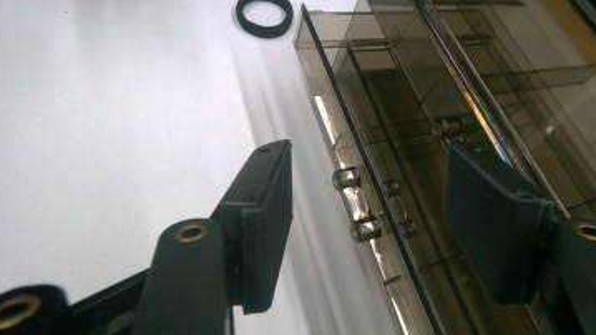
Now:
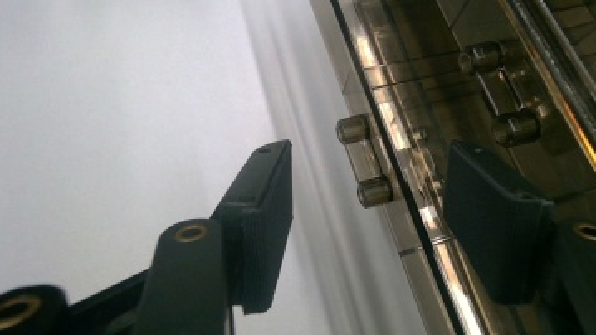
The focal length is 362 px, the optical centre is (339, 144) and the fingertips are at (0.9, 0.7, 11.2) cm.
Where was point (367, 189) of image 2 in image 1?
[361, 226]
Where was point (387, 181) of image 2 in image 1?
[376, 220]
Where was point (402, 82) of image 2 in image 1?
[377, 142]
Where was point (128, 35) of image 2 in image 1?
[131, 89]
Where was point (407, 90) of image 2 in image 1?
[379, 150]
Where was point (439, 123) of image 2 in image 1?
[408, 176]
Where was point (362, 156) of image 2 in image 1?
[354, 200]
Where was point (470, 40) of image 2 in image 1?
[437, 113]
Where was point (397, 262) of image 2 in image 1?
[380, 292]
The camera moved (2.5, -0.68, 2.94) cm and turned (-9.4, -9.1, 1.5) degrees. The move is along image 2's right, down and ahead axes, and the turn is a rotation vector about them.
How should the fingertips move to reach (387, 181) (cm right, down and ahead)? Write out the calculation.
In image 1: (376, 220)
Lens distortion: small
With the camera's turn undone = (376, 220) rotated by (9.4, 9.1, -1.5) degrees = (436, 159)
Parallax in x = 436 - 387 = 49 px
Pixels from centre = 436 - 339 = 97 px
Depth = (focal length * move right - pixels from centre * move ahead) / parallax = (362 * 2.5 - 97 * 2.94) / 49 = (905 - 285.18) / 49 = 619.82 / 49 = 12.6 cm
Right of the camera = (x - centre x) * depth / focal length = (387 - 339) * 12.6 / 362 = 1.7 cm
Down from the camera = (y - centre y) * depth / focal length = (181 - 144) * 12.6 / 362 = 1.3 cm
From the fingertips = (right, down, depth) - fingertips = (1.7, 1.3, 12.6) - (0.9, 0.7, 11.2) = (0.8, 0.6, 1.4) cm
Between the fingers? maybe
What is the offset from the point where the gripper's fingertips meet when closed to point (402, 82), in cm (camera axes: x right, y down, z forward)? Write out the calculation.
In image 1: (377, 142)
Lens distortion: small
With the camera's turn undone = (377, 142) rotated by (9.4, 9.1, -1.5) degrees = (437, 79)
Parallax in x = 437 - 402 = 35 px
Pixels from centre = 437 - 339 = 98 px
Depth = (focal length * move right - pixels from centre * move ahead) / parallax = (362 * 2.5 - 98 * 2.94) / 35 = (905 - 288.12) / 35 = 616.88 / 35 = 17.6 cm
Right of the camera = (x - centre x) * depth / focal length = (402 - 339) * 17.6 / 362 = 3.1 cm
Down from the camera = (y - centre y) * depth / focal length = (82 - 144) * 17.6 / 362 = -3.0 cm
From the fingertips = (right, down, depth) - fingertips = (3.1, -3.0, 17.6) - (0.9, 0.7, 11.2) = (2.2, -3.7, 6.4) cm
Between the fingers? no
